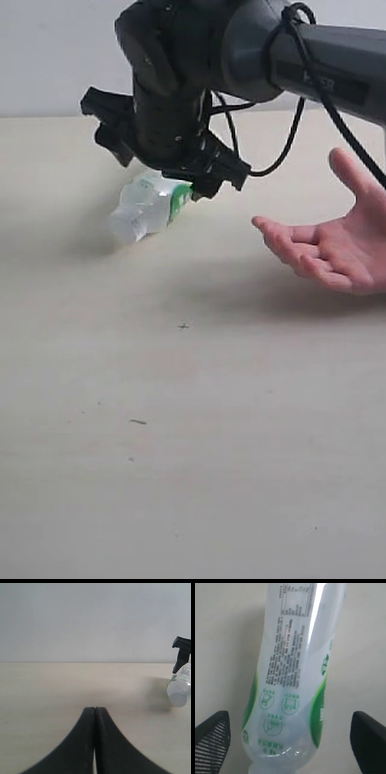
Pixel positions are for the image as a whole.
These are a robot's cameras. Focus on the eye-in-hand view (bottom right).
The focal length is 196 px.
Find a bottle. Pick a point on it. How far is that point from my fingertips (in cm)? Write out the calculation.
Where the fingertips would meet: pixel (292, 725), depth: about 12.0 cm
Bottle: pixel (290, 683), depth: about 13.1 cm
Ahead = object depth - fingertip depth = 13.1 - 12.0 = 1.1 cm
Right of the fingertips: about -0.1 cm
Down from the fingertips: about -2.6 cm
Distance = sqrt(ahead^2 + right^2 + down^2) = sqrt(1.1^2 + (-0.1)^2 + (-2.6)^2) = 2.8 cm
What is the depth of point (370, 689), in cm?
17.2
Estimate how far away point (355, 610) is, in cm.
18.0
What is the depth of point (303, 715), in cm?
13.1
